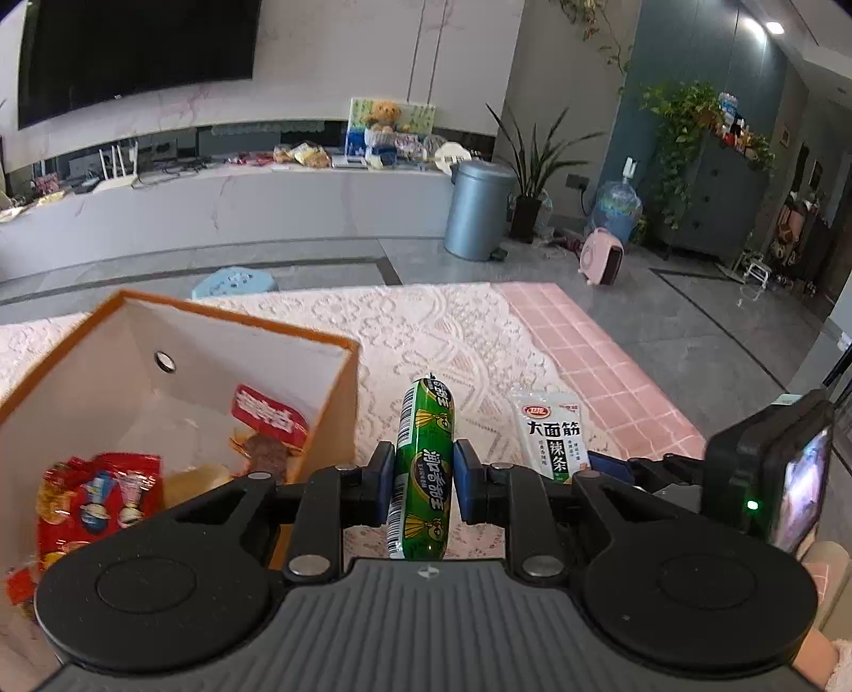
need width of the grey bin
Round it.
~0.2 metres
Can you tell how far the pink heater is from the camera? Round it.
~1.6 metres
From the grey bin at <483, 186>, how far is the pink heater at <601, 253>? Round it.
~0.6 metres
